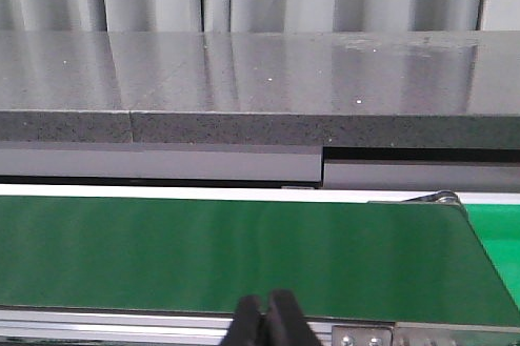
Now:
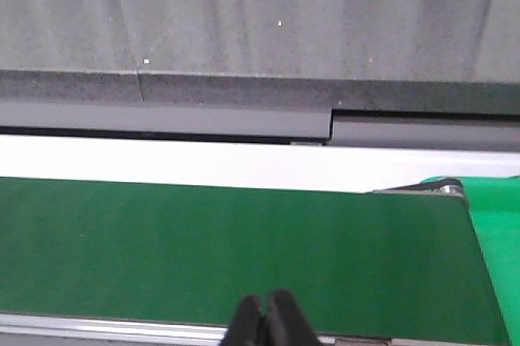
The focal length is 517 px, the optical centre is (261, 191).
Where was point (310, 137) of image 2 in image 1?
[301, 181]
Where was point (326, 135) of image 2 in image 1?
[318, 178]
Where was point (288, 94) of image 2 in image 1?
[279, 131]
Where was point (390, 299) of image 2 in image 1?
[391, 290]
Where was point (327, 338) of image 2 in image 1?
[324, 325]
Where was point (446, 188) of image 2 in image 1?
[443, 199]
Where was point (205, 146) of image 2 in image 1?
[195, 189]
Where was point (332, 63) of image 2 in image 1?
[321, 104]
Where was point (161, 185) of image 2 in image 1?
[146, 200]
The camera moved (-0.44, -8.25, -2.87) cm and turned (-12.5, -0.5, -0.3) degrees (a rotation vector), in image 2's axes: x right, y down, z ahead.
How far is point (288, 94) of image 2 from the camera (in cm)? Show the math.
In image 1: (279, 131)
Lens distortion: small
Without the rotation = (279, 131) rotated by (12.5, 0.5, 0.3) degrees = (285, 12)
Disparity in y = 12 - 94 = -82 px
Pixels from centre = 12 - 191 = -179 px
Depth = (focal length * move down - pixels from centre * move ahead) / disparity = (517 * (-8.25) - (-179) * (-2.87)) / (-82) = (-4265.25 - 513.73) / (-82) = -4778.98 / (-82) = 58.3 cm
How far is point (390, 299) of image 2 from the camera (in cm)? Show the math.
In image 1: (391, 290)
Lens distortion: small
Without the rotation = (391, 290) rotated by (12.5, 0.5, 0.3) degrees = (393, 177)
Disparity in y = 177 - 299 = -122 px
Pixels from centre = 177 - 191 = -14 px
Depth = (focal length * move down - pixels from centre * move ahead) / disparity = (517 * (-8.25) - (-14) * (-2.87)) / (-122) = (-4265.25 - 40.18) / (-122) = -4305.43 / (-122) = 35.3 cm
